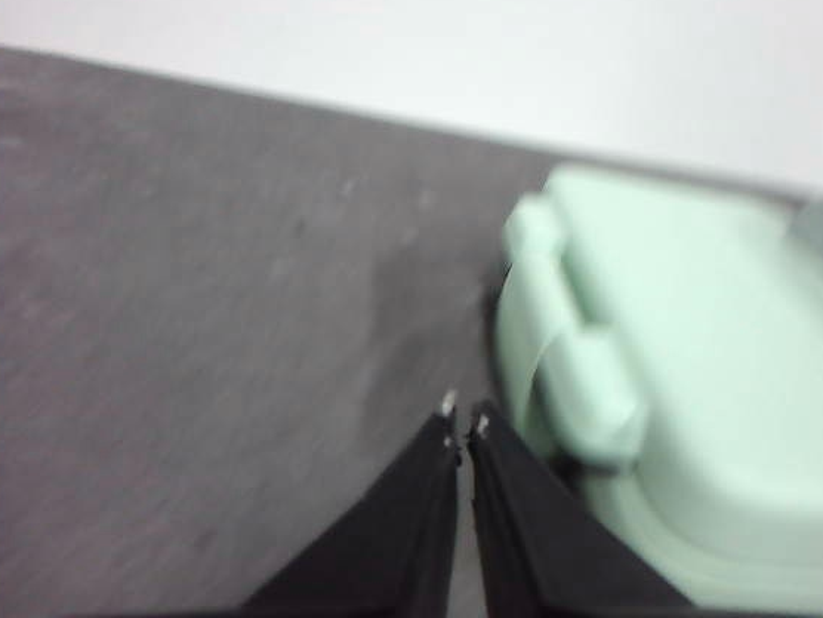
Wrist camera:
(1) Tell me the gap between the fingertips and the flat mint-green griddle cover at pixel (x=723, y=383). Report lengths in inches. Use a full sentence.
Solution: Distance from the claw tips to the flat mint-green griddle cover at pixel (x=723, y=383) is estimated at 6 in.
